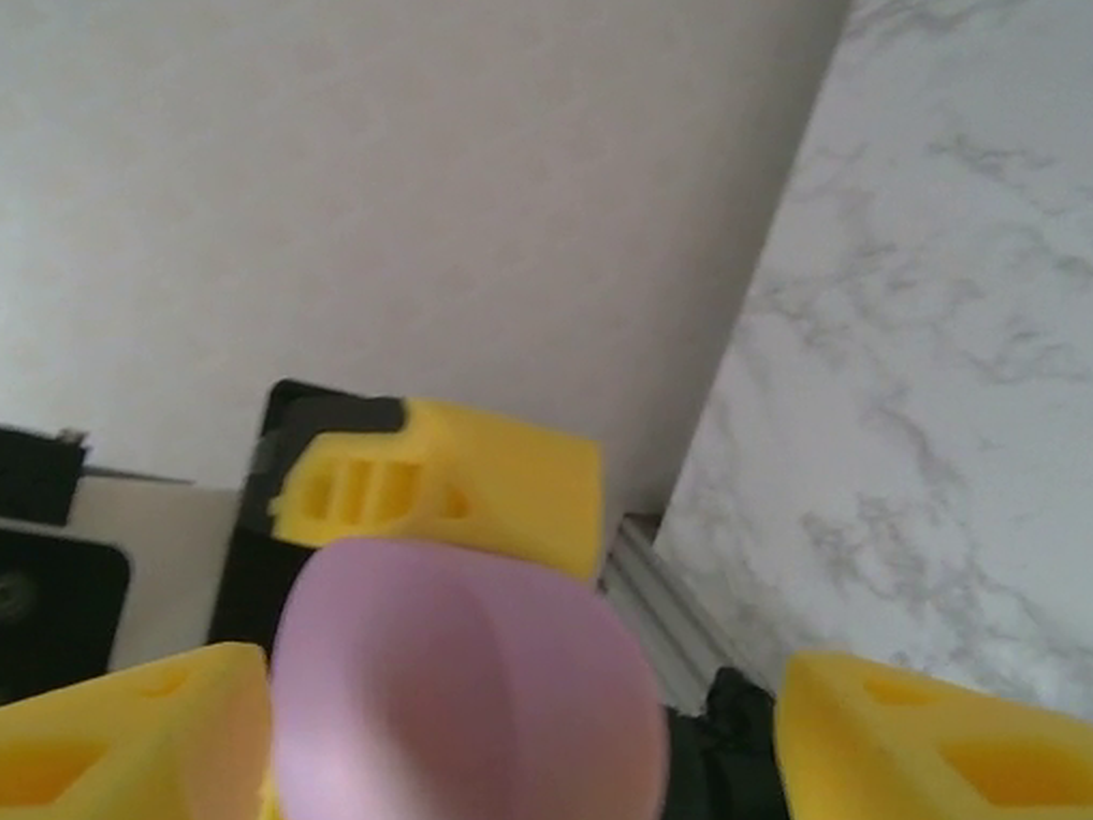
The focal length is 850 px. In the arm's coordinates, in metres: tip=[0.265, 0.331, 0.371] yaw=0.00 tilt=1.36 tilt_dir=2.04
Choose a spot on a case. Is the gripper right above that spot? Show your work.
Case: pixel (467, 733)
Where the gripper would land: (523, 682)
Error right in the image ≈ 0.003 m
Error up in the image ≈ -0.006 m
Image right, in the arm's axes = (cos(yaw), sin(yaw)) = (cos(0.00), sin(0.00)) = (1.000, 0.000)
Image up, in the arm's axes = (-sin(yaw), cos(yaw)) = (0.000, 1.000)
Move = error right × image right + error up × image up = 0.003 × (1.000, 0.000) + (-0.006) × (0.000, 1.000) = (0.003, -0.006) m
Target = tip + move = (0.265, 0.331) + (0.003, -0.006) = (0.268, 0.325) m
Distance to move = √(0.003² + (-0.006)²) = 0.007 m
Lined up (within 0.02 m)? 0.007 < 0.02, so yes
